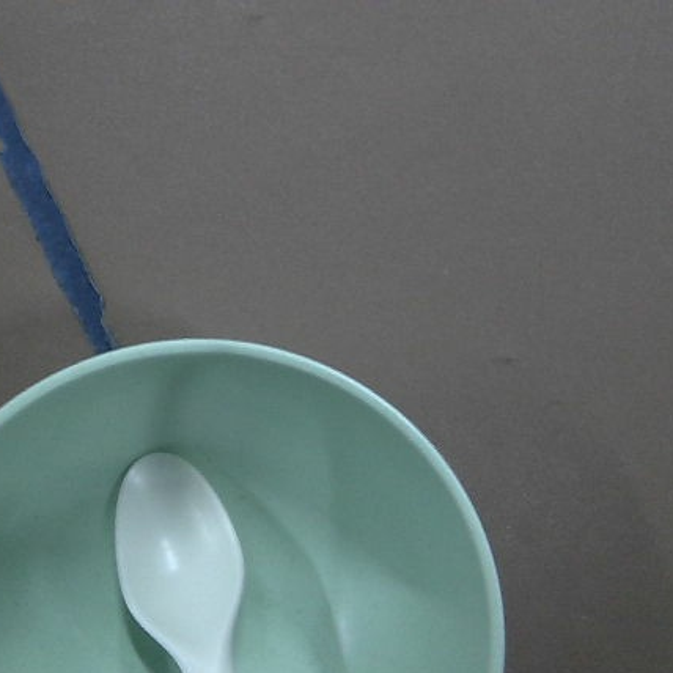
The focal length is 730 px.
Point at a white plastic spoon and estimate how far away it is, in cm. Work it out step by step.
Pixel: (175, 538)
Edges: (130, 609), (239, 601)
Span in pixels = sqrt((239 - 130)^2 + (609 - 601)^2) = 109 px
True span ≈ 3.0 cm
Distance = focal length * true span / span in pixels = 730 * 3.0 / 109 = 20.1 cm
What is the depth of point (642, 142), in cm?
22.2
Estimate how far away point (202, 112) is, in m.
0.211
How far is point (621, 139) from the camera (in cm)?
22.2
